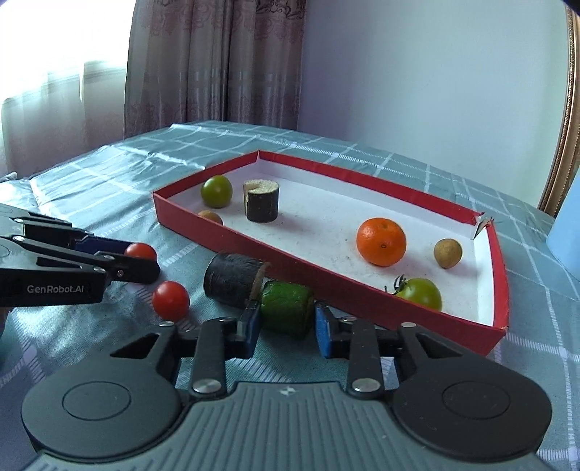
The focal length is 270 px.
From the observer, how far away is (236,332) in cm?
9.4

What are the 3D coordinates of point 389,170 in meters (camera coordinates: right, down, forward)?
(0.191, -0.135, 0.471)

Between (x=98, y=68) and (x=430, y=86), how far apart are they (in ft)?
4.270

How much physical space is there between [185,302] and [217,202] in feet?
0.485

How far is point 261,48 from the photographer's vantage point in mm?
1053

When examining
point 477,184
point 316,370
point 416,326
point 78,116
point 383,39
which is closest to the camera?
point 416,326

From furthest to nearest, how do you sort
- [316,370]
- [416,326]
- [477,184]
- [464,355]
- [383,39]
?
[383,39] > [477,184] > [316,370] > [416,326] > [464,355]

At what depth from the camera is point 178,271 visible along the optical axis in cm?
20.6

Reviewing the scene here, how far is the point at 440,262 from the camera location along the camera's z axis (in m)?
0.227

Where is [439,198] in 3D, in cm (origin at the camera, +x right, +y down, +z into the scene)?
(18.1, -5.2, 28.5)

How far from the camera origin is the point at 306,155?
0.489 m

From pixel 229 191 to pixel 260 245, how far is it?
0.123 meters

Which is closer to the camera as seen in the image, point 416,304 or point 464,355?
point 464,355

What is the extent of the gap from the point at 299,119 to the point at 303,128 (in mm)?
56

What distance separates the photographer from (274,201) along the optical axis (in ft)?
0.863

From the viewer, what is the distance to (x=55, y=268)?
0.096m

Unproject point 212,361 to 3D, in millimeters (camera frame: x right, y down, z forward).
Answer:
(-20, 33, 67)

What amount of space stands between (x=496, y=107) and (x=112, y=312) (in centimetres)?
118.3

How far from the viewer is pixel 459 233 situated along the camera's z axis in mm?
282

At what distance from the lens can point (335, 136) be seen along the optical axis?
1260 millimetres

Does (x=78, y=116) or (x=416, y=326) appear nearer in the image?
(x=416, y=326)

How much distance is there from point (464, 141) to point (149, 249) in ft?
3.624

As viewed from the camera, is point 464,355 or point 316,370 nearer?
point 464,355
